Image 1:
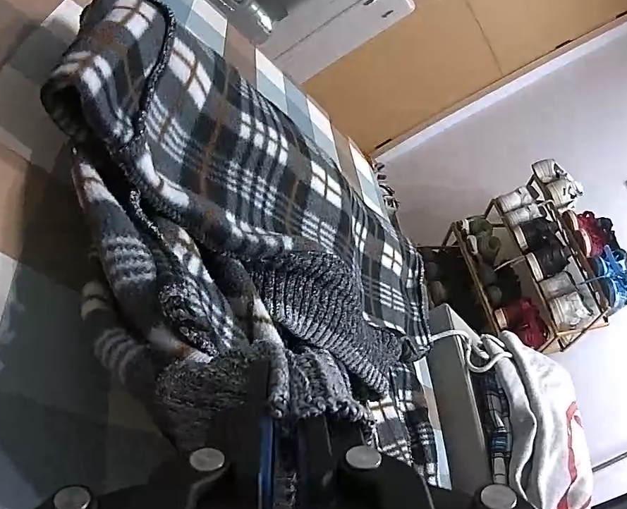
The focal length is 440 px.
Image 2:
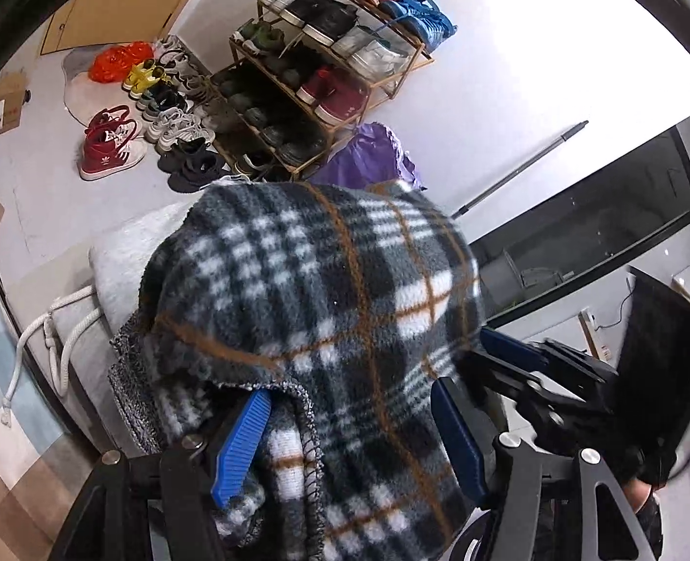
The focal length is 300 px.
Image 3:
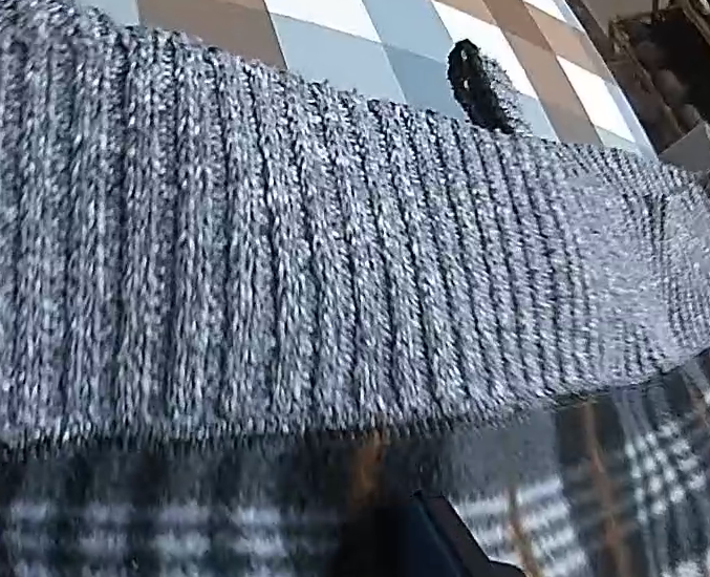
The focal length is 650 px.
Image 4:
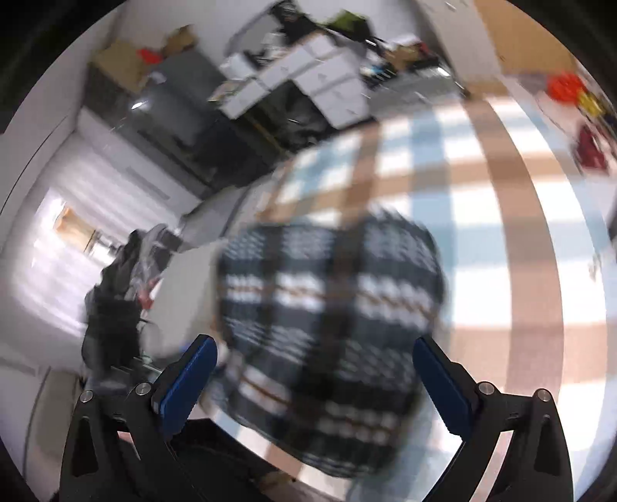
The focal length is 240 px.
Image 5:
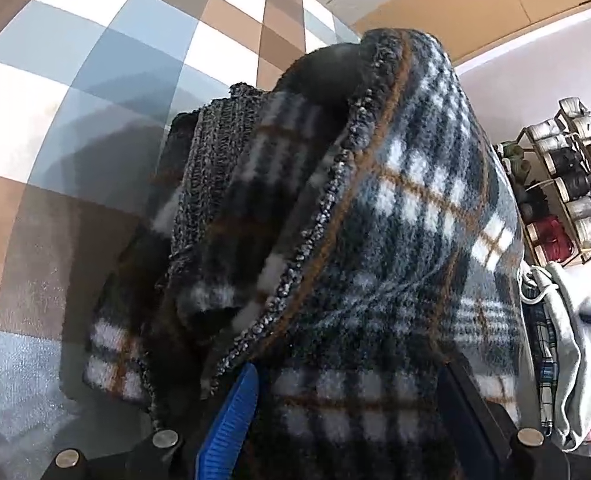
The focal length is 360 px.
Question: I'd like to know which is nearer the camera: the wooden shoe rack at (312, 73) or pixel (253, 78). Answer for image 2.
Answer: That's the wooden shoe rack at (312, 73).

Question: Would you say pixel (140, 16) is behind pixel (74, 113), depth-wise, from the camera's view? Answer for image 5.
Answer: Yes.

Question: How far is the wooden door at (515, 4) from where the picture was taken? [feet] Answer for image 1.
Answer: Estimated at 6.1 feet.

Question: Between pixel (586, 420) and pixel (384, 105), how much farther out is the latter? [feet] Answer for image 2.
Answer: by 2.9 feet

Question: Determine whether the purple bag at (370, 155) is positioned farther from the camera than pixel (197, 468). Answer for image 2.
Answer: Yes.

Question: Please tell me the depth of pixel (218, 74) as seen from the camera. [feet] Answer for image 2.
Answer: Roughly 3.3 feet from the viewpoint.

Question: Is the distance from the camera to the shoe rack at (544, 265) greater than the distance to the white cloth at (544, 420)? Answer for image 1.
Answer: Yes.

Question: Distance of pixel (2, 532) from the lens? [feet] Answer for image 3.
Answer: The camera is 0.3 feet from pixel (2, 532).

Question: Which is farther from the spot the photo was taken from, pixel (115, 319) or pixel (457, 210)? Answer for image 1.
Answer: It's pixel (457, 210).

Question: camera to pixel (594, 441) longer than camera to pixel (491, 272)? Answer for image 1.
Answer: No.

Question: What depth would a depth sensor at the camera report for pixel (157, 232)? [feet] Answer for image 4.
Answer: It's about 5.1 feet away.

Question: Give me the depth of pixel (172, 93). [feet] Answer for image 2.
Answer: About 3.0 feet from the camera.

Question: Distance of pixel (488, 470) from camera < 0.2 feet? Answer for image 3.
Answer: No.

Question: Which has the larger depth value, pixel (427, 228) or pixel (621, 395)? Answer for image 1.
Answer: The more distant is pixel (427, 228).

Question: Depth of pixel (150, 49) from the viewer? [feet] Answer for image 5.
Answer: About 0.6 feet.

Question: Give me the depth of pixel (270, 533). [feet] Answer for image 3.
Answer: 0.4 feet from the camera.

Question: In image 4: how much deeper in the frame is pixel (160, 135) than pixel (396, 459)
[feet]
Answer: Roughly 5.5 feet.

